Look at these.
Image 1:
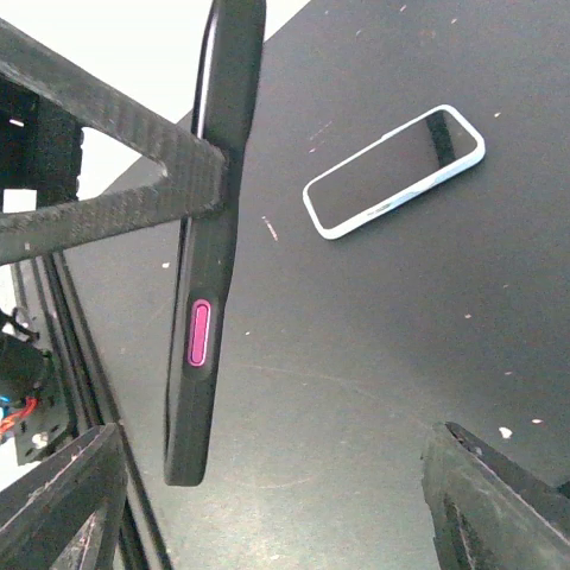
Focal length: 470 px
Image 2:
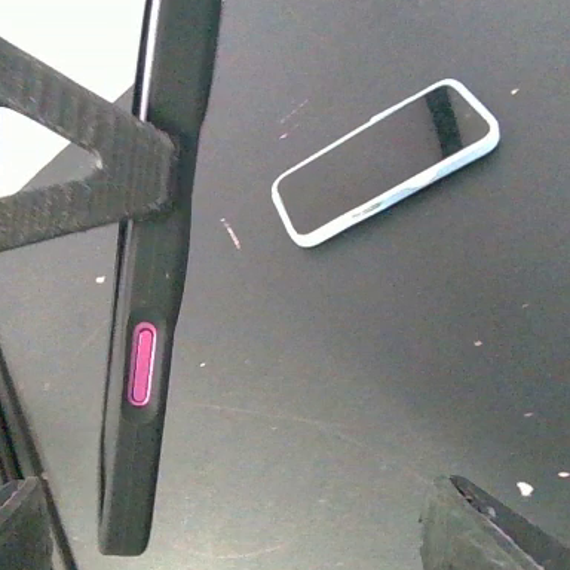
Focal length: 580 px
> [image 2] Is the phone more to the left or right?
right
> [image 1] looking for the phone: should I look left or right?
right
